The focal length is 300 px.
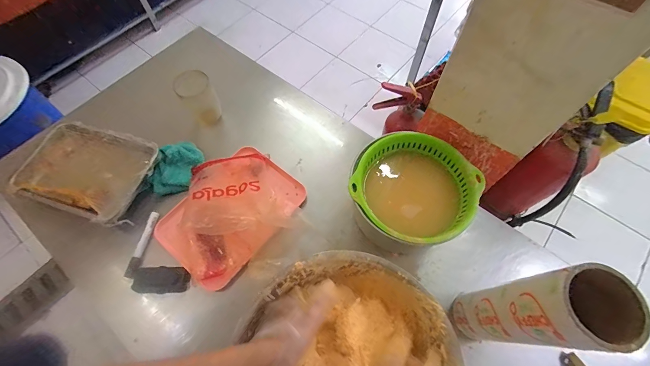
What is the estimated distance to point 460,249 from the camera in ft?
2.204

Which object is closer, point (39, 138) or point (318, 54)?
point (39, 138)

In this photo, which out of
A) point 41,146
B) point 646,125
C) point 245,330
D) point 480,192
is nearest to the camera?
point 245,330

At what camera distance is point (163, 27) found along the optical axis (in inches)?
89.68

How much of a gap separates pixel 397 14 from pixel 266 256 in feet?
7.591

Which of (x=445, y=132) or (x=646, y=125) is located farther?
(x=646, y=125)

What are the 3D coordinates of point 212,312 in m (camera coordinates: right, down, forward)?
(-0.229, 0.264, 0.616)

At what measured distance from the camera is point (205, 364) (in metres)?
0.364

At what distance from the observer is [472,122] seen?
573 mm

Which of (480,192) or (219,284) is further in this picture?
(219,284)

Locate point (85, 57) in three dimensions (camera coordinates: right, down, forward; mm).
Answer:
(-1628, -854, 2048)

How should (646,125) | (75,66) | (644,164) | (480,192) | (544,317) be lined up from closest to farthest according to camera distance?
(544,317), (480,192), (646,125), (644,164), (75,66)

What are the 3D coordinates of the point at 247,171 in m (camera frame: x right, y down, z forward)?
(-0.176, -0.027, 0.686)

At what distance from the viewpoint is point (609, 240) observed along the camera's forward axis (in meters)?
1.548

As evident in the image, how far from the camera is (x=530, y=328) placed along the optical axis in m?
0.380

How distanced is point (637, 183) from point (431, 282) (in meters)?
1.977

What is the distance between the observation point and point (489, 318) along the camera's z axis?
463mm

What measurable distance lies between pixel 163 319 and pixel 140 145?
39.6 centimetres

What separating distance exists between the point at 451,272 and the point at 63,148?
3.105 feet

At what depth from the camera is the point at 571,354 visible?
568mm

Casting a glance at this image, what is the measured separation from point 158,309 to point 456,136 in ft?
2.295

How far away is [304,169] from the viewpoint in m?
0.759

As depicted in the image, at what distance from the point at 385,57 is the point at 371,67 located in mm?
147
